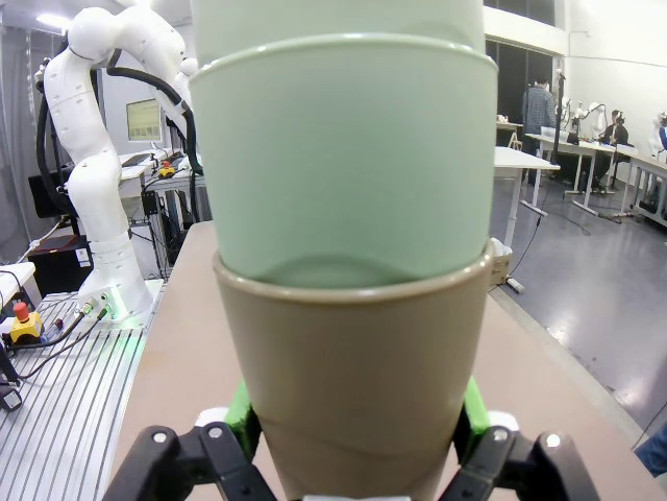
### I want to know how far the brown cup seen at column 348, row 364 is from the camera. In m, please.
0.079 meters

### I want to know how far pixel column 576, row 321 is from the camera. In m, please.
2.006 meters

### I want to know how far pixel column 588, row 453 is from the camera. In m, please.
0.325 meters

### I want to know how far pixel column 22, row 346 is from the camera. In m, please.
0.687 meters

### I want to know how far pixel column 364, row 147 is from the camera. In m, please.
0.064 meters

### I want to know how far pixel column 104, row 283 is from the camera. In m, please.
0.791 meters

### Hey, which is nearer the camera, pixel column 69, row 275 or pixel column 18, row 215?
pixel column 69, row 275

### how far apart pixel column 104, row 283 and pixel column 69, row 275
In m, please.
1.600 meters

